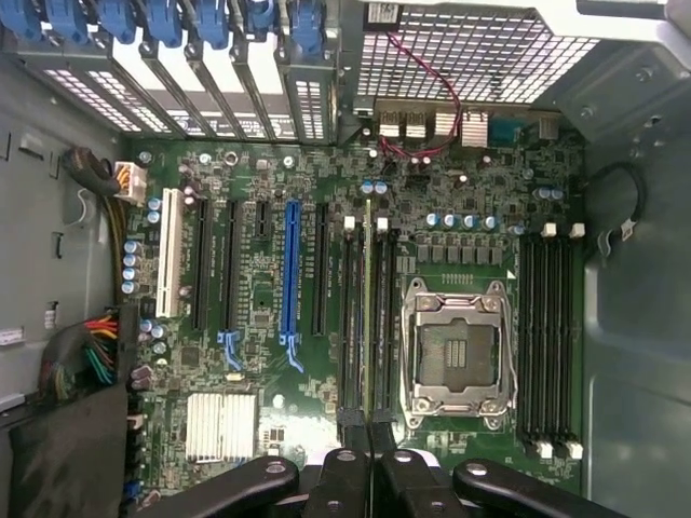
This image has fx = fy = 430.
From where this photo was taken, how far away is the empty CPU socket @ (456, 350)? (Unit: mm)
296 mm

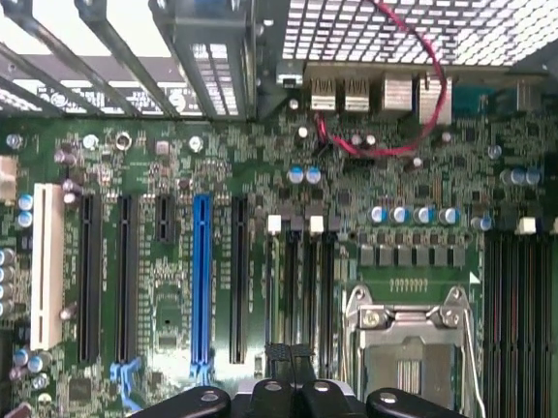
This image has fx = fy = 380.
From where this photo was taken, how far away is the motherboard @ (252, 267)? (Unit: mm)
214 mm

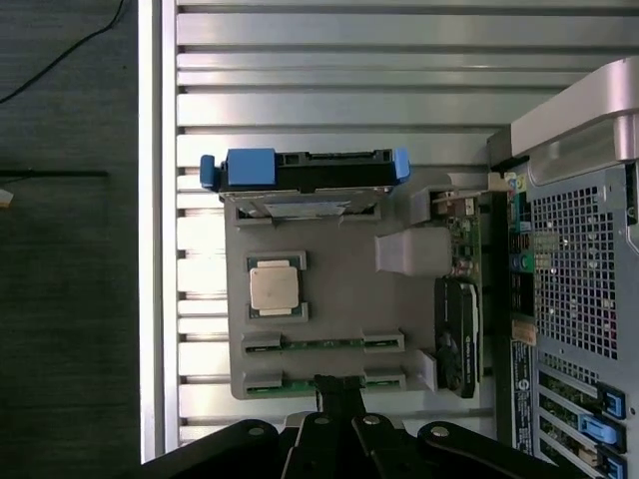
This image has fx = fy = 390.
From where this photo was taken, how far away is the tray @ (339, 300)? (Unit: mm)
369 mm

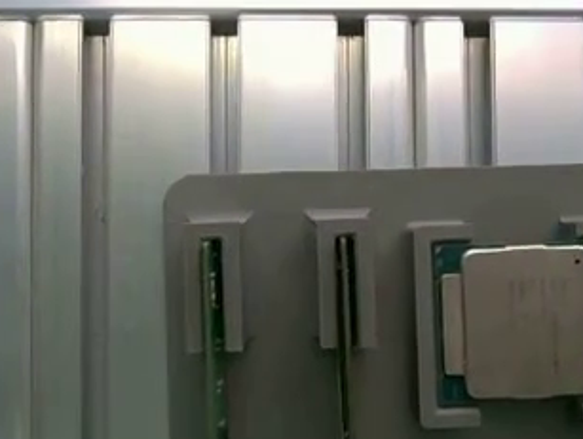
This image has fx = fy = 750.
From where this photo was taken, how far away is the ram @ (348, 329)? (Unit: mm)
197 mm

